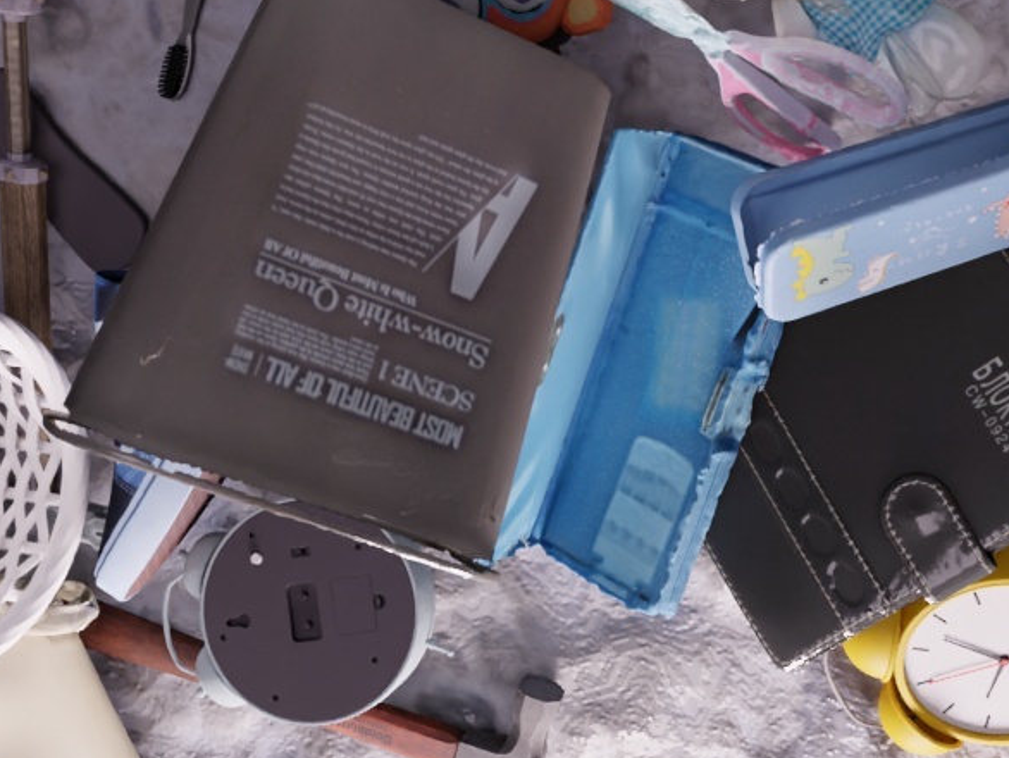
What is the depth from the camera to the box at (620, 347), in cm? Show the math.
Edge pixels: (721, 148), (589, 583)
Real span across the view ~ 21.7 cm
Apparent span = sqrt((721 - 589)**2 + (583 - 148)**2) = 455 px
Focal length ~ 1580 px
Depth = focal length * real span / apparent span = 1580 * 21.7 / 455 = 75.4 cm
